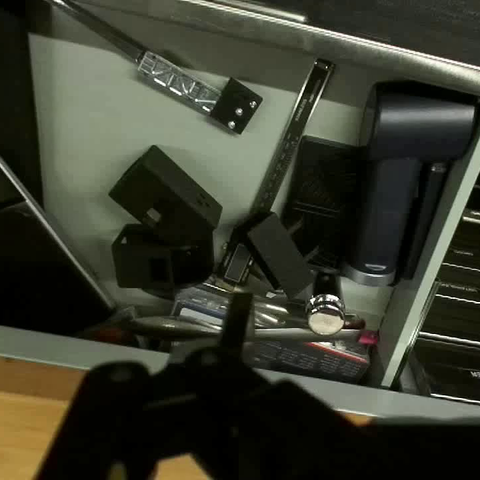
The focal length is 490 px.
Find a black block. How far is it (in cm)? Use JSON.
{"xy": [157, 192], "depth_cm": 39.6}
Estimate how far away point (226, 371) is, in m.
0.110
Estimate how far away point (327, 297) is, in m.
0.446
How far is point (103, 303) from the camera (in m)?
0.474
